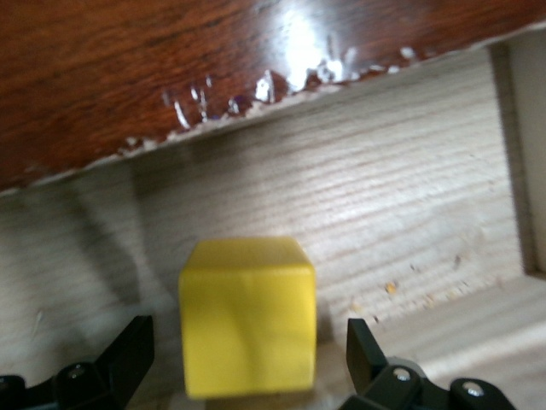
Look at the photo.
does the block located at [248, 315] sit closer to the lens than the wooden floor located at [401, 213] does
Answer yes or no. Yes.
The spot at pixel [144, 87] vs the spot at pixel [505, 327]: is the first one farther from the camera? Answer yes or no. No.
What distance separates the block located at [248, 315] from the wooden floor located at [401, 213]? Approx. 9.8 cm.
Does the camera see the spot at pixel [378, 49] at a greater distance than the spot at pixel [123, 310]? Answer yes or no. No.
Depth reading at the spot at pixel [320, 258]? Approx. 17.0 cm.
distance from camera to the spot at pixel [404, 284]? Approx. 17.7 cm.
